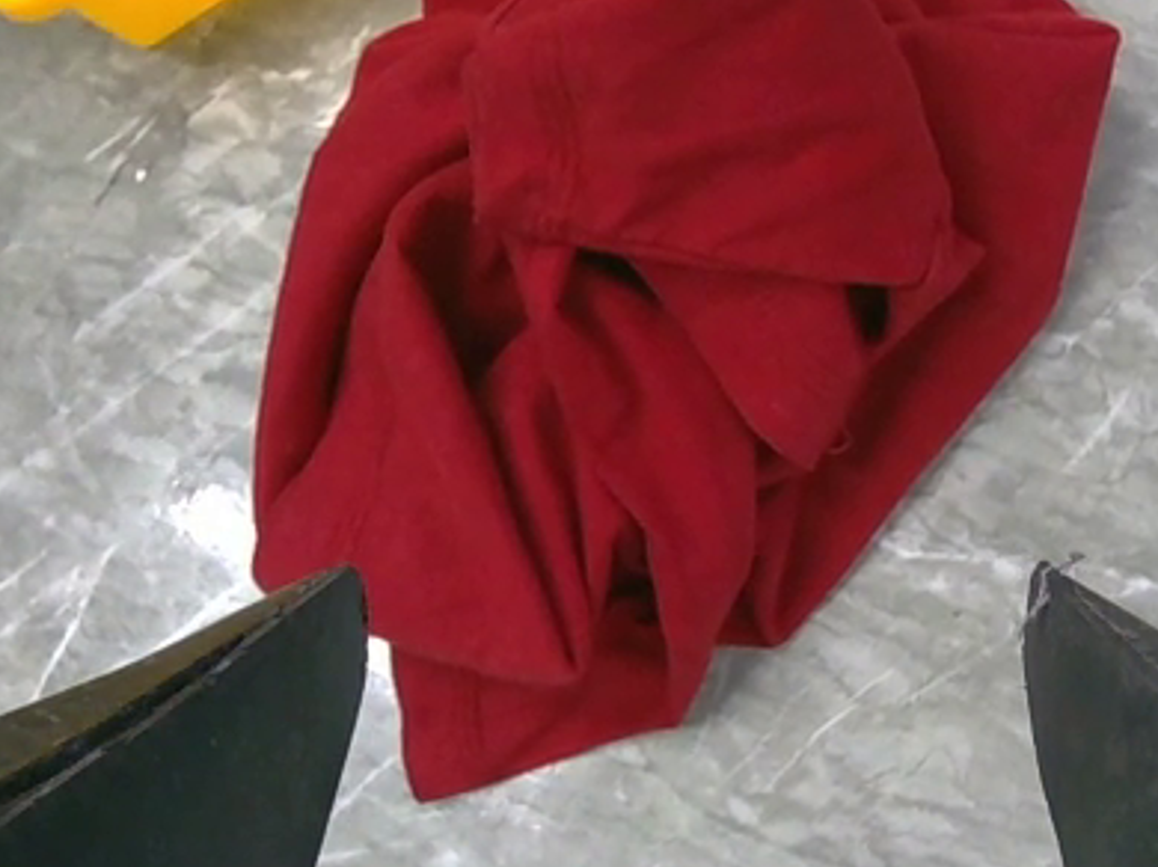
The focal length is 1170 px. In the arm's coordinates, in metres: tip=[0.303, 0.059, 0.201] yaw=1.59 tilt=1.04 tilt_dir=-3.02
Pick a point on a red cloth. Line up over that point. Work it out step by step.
Red cloth: at (684, 230)
Spot straight below the gripper: (837, 620)
Gap right in the image ≈ -0.025 m
Gap up in the image ≈ 0.088 m
Image right, in the arm's axes = (cos(yaw), sin(yaw)) = (cos(1.59), sin(1.59)) = (-0.019, 1.000)
Image up, in the arm's axes = (-sin(yaw), cos(yaw)) = (-1.000, -0.019)
Move = gap right × image right + gap up × image up = -0.025 × (-0.019, 1.000) + 0.088 × (-1.000, -0.019) = (-0.088, -0.027) m
Goal = tip + move = (0.303, 0.059) + (-0.088, -0.027) = (0.215, 0.032) m
Length of the move = √((-0.088)² + (-0.027)²) = 0.092 m
Lined up before moving (within 0.02 m)? 0.092 ≥ 0.02, so no
